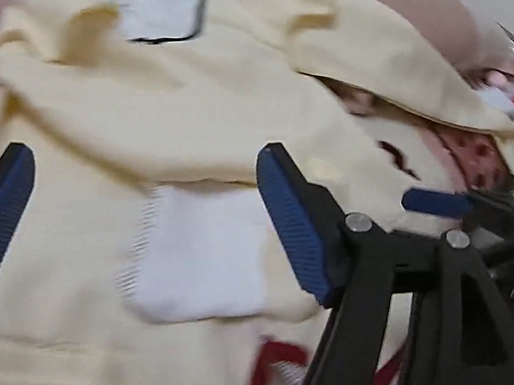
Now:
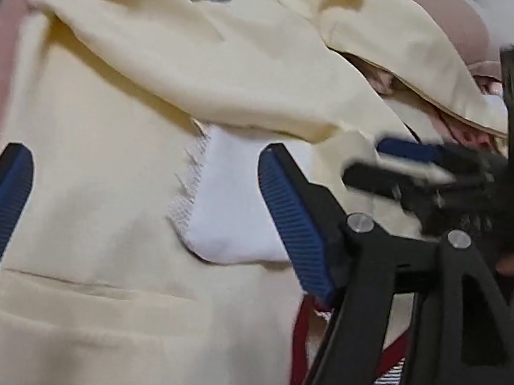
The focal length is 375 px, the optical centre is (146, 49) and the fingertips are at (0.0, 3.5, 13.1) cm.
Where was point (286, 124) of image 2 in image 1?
[240, 175]
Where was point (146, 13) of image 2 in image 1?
[100, 71]
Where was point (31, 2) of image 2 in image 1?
out of view
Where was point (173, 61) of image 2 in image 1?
[124, 122]
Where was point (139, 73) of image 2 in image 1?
[90, 140]
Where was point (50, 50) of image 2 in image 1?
[10, 123]
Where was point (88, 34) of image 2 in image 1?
[39, 106]
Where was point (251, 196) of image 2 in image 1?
[204, 251]
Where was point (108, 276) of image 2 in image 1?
[66, 334]
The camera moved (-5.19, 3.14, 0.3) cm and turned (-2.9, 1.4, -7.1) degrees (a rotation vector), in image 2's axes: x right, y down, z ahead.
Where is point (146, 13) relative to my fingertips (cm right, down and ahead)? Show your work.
In image 1: (100, 71)
Lens distortion: small
Corrected for the turn = (100, 71) rotated by (2.9, -1.4, 7.1) degrees = (90, 46)
Parallax in x = 90 − 146 = -56 px
Pixels from centre = 90 − 146 = -56 px
Depth = (focal length × move right − pixels from centre × move ahead) / parallax = (375 × (-5.19) − (-56) × 0.3) / (-56) = (-1946.25 − (-16.8)) / (-56) = -1929.45 / (-56) = 34.5 cm
Right of the camera = (x − centre x) × depth / focal length = (146 − 146) × 34.5 / 375 = 0.0 cm
Down from the camera = (y − centre y) × depth / focal length = (13 − 49) × 34.5 / 375 = -3.3 cm
Offset = (right, down, depth) − fingertips = (0.0, -3.3, 34.5) − (0.0, 3.5, 13.1) = (0.0, -6.8, 21.4) cm
Between the fingers? no
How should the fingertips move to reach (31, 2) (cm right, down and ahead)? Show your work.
In image 1: out of view, so can't triangulate
Depth ≈ 31.2 cm
Right of the camera ≈ -9.9 cm
Down from the camera ≈ -4.0 cm
Offset = (right, down, depth) − fingertips = (-9.9, -4.0, 31.2) − (0.0, 3.5, 13.1) = (-9.9, -7.5, 18.1) cm
Between the fingers? no
